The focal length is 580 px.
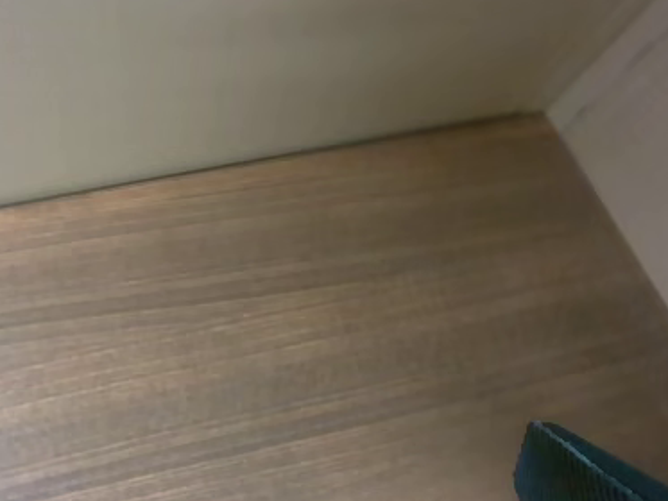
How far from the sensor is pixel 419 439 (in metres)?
0.48

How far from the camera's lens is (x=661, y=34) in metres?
0.56

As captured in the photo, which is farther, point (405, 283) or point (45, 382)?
point (405, 283)

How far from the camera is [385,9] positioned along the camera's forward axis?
1.399 ft

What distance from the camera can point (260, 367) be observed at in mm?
463

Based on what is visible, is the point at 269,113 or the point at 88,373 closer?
the point at 88,373

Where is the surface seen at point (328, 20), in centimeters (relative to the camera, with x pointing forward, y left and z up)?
(41.3, 0.5, 16.4)

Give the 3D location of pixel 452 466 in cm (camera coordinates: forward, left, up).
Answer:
(47.5, -8.9, -16.7)

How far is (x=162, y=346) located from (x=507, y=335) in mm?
300

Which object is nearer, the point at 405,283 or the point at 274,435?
the point at 274,435

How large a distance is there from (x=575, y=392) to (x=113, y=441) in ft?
1.26

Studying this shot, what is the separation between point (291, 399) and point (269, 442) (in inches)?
1.46

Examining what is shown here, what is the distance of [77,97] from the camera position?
0.38 metres

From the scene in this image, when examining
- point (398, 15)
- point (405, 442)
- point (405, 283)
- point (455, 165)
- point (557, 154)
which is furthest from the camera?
point (557, 154)

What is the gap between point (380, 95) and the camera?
20.80 inches

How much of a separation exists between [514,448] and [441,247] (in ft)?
0.59

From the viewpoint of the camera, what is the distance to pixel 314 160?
0.57 m

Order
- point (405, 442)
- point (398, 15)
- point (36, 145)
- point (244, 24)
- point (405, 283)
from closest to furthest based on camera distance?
point (244, 24), point (36, 145), point (398, 15), point (405, 442), point (405, 283)

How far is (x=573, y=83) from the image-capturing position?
0.64 meters

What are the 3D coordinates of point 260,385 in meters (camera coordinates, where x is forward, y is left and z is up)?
(0.457, 0.059, -0.106)

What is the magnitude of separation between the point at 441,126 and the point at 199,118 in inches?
10.92

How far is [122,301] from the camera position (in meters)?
0.45

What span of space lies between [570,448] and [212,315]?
15.95 inches
